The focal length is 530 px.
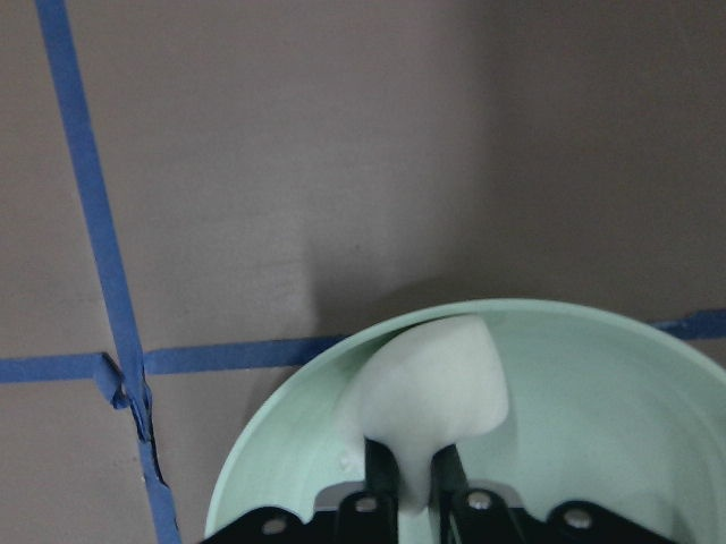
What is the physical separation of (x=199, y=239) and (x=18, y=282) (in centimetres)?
7.2

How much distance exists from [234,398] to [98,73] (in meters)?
0.122

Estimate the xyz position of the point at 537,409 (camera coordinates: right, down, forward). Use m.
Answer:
(0.059, 0.047, 0.183)

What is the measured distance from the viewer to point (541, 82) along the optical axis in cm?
16.4

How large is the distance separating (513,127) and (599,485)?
129 millimetres

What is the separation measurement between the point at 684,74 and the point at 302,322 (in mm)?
146

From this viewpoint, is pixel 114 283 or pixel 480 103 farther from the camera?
pixel 114 283

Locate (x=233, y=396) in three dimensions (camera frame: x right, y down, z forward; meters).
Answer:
(-0.050, 0.046, 0.197)

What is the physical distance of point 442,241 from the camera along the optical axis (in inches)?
6.98

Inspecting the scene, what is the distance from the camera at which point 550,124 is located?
0.547 feet

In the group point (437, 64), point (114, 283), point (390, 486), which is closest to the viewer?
point (390, 486)

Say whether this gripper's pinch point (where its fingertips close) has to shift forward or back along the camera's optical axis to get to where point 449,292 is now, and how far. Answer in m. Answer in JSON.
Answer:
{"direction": "forward", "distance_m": 0.021}

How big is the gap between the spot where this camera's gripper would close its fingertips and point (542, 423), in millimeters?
55

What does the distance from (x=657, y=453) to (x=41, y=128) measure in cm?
23.9

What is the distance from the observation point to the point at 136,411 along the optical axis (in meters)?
0.202

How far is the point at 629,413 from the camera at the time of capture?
0.177 metres

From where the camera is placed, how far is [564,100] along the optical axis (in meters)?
0.165

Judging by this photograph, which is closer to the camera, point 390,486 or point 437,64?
point 390,486

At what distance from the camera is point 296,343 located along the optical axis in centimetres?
19.0

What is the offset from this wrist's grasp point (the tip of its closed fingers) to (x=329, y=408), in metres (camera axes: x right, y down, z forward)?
(-0.025, -0.011, 0.022)

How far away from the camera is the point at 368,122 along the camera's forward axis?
17.1 cm

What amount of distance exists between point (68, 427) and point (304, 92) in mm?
158

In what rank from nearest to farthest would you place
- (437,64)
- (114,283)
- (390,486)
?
(390,486)
(437,64)
(114,283)

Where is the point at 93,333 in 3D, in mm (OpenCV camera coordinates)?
(-102, 22, 196)

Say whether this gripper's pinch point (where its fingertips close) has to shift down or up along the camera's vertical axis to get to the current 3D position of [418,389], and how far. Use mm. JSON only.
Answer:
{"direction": "up", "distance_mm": 25}

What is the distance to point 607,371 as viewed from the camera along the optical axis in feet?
0.567

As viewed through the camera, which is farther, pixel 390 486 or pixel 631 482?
pixel 631 482
